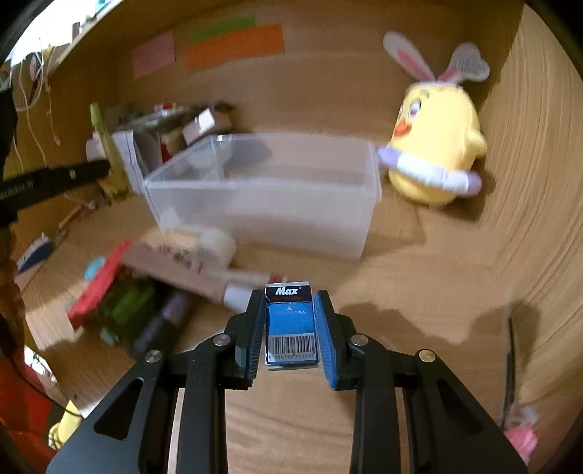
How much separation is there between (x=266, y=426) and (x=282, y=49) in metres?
0.49

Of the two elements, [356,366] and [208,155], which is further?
[208,155]

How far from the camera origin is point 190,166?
297 millimetres

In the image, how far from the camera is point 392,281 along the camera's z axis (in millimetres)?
193

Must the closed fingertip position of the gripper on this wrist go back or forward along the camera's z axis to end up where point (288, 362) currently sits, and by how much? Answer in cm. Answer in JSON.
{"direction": "back", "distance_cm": 3.6}

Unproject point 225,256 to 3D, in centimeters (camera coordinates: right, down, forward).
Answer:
(-5.6, 1.3, 20.0)

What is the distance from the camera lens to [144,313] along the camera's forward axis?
153 millimetres

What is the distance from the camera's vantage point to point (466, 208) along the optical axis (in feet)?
0.89

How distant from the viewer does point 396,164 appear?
0.23 meters

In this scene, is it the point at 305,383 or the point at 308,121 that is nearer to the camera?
the point at 305,383

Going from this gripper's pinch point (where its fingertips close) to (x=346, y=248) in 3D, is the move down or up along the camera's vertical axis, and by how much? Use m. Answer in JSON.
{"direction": "up", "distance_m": 0.031}

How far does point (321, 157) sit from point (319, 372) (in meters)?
0.28

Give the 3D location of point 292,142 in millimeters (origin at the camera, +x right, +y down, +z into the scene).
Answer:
(7, -145, 305)

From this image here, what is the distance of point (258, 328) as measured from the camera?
9.0 cm

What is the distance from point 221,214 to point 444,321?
23.8 centimetres

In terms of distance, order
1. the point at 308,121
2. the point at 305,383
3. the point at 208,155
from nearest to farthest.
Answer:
the point at 305,383 → the point at 208,155 → the point at 308,121

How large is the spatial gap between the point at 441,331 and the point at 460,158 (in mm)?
191

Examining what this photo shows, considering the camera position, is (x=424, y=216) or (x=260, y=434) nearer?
(x=260, y=434)

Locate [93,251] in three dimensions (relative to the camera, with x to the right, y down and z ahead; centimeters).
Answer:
(-30.7, 1.5, 25.8)

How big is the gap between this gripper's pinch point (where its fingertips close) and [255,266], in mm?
98

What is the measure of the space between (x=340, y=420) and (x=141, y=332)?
0.514 feet

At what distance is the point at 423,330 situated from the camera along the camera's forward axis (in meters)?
0.15

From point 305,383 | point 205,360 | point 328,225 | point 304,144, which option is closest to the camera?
point 205,360

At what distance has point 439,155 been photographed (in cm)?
20.1

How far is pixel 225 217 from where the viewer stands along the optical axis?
8.91 inches

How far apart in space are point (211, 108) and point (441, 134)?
0.37 meters

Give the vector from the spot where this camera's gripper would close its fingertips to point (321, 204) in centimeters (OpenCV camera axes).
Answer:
(2.7, -6.8, 5.2)
